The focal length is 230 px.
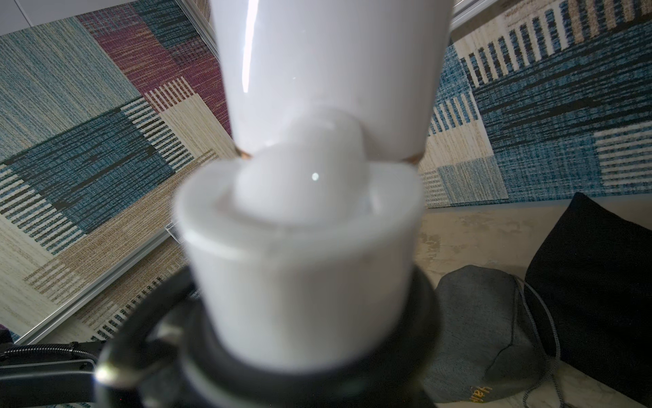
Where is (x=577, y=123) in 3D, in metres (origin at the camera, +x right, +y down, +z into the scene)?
(0.442, -0.126, 0.395)

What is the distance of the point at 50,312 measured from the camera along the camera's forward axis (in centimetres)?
55.4

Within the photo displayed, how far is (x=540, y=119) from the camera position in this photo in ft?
1.387

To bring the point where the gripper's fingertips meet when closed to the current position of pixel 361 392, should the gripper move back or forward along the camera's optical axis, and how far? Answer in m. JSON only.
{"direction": "back", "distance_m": 0.037}

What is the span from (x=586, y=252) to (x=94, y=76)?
3.552 ft

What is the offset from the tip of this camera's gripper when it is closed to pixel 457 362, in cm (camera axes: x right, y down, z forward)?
(15.5, 12.2, 16.8)

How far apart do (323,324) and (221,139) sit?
876 millimetres

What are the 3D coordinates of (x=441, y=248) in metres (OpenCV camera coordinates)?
(0.281, 0.102, 0.539)

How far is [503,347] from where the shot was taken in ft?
0.912

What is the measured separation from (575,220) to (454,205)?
1.099 feet

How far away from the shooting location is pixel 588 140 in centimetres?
39.9

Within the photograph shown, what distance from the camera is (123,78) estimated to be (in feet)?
2.176

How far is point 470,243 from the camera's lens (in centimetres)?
50.4

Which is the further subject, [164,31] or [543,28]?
[164,31]

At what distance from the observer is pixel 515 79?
0.409 meters

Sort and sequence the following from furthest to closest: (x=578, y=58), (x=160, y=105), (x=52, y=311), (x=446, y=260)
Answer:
(x=160, y=105) → (x=52, y=311) → (x=446, y=260) → (x=578, y=58)

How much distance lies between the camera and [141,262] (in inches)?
26.02

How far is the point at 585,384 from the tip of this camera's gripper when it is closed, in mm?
382

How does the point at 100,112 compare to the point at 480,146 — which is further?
the point at 100,112

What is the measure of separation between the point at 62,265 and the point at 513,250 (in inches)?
40.41

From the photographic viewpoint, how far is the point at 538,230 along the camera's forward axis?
43.6 cm

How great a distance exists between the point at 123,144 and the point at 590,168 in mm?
1093

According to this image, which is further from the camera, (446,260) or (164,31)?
(164,31)

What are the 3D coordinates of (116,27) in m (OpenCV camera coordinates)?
(-0.596, -0.471, 0.661)

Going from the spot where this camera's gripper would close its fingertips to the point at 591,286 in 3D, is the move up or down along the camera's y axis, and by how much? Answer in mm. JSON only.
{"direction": "down", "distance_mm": 41}

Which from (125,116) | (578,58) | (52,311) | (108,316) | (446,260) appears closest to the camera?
(578,58)

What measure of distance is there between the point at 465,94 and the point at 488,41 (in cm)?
9.0
